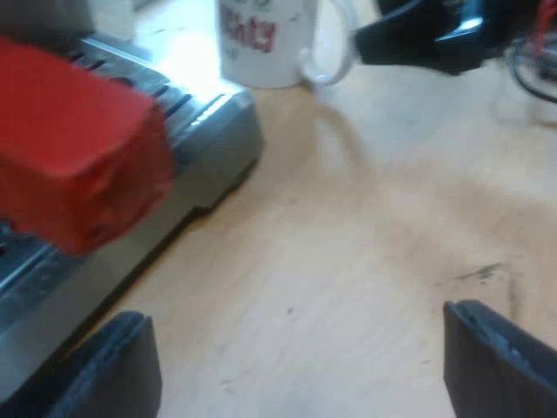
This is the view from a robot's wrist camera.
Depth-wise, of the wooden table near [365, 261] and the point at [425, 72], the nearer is the wooden table near [365, 261].
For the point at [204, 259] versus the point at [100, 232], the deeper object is the point at [204, 259].
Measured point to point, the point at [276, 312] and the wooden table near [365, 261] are 64 mm apart.
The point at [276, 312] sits 276 mm from the camera.
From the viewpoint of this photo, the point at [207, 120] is 296 mm away.
